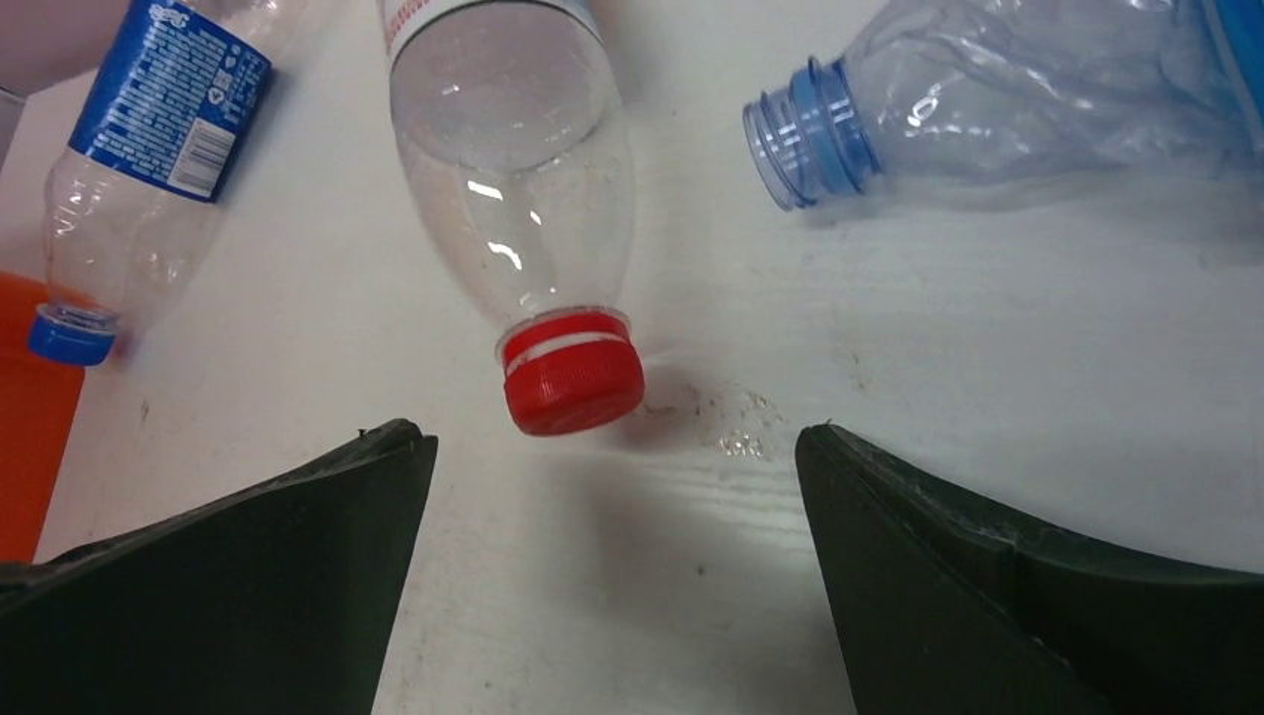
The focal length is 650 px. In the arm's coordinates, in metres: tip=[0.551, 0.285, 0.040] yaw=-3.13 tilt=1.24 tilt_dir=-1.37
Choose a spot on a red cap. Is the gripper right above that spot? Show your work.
Red cap: at (573, 361)
Where the gripper would land: (663, 453)
Gap right in the picture ~ -0.002 m
Gap up in the picture ~ 0.013 m
Picture right, in the arm's axes = (cos(yaw), sin(yaw)) = (cos(-3.13), sin(-3.13)) = (-1.000, -0.012)
Picture up, in the arm's axes = (-sin(yaw), cos(yaw)) = (0.012, -1.000)
Move = gap right * picture right + gap up * picture up = -0.002 * (-1.000, -0.012) + 0.013 * (0.012, -1.000) = (0.002, -0.013) m
New position = tip + move = (0.551, 0.285) + (0.002, -0.013) = (0.553, 0.272) m
Distance to move = sqrt(0.002**2 + (-0.013)**2) = 0.013 m
Lined up (within 0.02 m)? 0.013 < 0.02, so yes
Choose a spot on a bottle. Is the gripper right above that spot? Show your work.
Bottle: at (507, 105)
Where the gripper would land: (663, 453)
Gap right in the picture ~ -0.019 m
Gap up in the picture ~ 0.082 m
Picture right, in the arm's axes = (cos(yaw), sin(yaw)) = (cos(-3.13), sin(-3.13)) = (-1.000, -0.012)
Picture up, in the arm's axes = (-sin(yaw), cos(yaw)) = (0.012, -1.000)
Move = gap right * picture right + gap up * picture up = -0.019 * (-1.000, -0.012) + 0.082 * (0.012, -1.000) = (0.020, -0.082) m
New position = tip + move = (0.551, 0.285) + (0.020, -0.082) = (0.571, 0.203) m
Distance to move = sqrt(0.020**2 + (-0.082)**2) = 0.084 m
Lined up (within 0.02 m)? 0.084 >= 0.02, so no
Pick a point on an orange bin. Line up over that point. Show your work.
Orange bin: at (40, 383)
Where the gripper would land: (663, 453)
Gap right in the picture ~ -0.336 m
Gap up in the picture ~ 0.058 m
Picture right, in the arm's axes = (cos(yaw), sin(yaw)) = (cos(-3.13), sin(-3.13)) = (-1.000, -0.012)
Picture up, in the arm's axes = (-sin(yaw), cos(yaw)) = (0.012, -1.000)
Move = gap right * picture right + gap up * picture up = -0.336 * (-1.000, -0.012) + 0.058 * (0.012, -1.000) = (0.337, -0.054) m
New position = tip + move = (0.551, 0.285) + (0.337, -0.054) = (0.888, 0.231) m
Distance to move = sqrt(0.337**2 + (-0.054)**2) = 0.341 m
Lined up already (within 0.02 m)? 0.341 >= 0.02, so no
